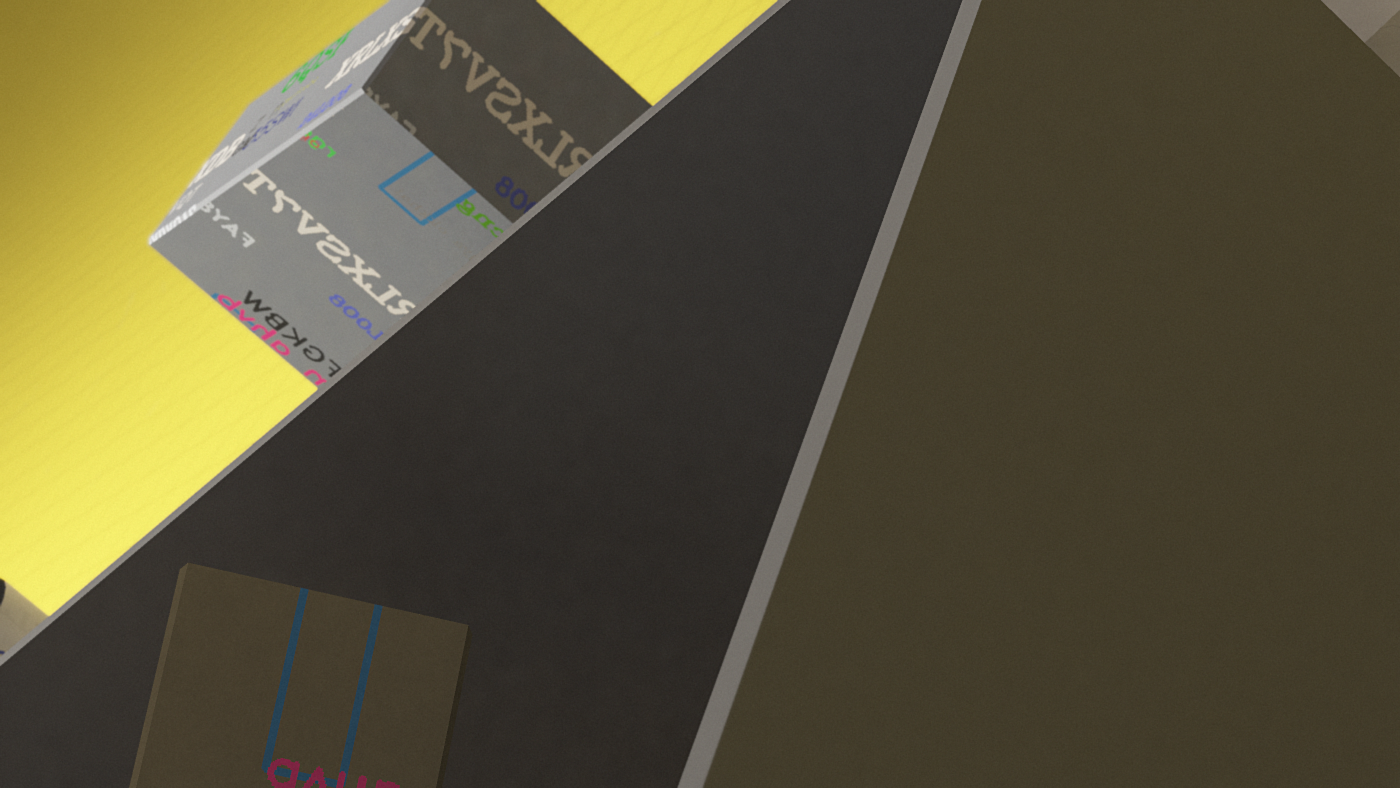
Query: what is distance of pixel <102, 120> to the camera
A) 3875 millimetres
B) 2527 millimetres
Result: B)
Query: Tell me if pixel <926, 549> is beyond 700 millimetres from the camera.
A) No
B) Yes
Result: A)
Query: Report the depth value at pixel <1221, 424>.
A) 696 millimetres
B) 222 millimetres
C) 393 millimetres
D) 125 millimetres
Result: C)
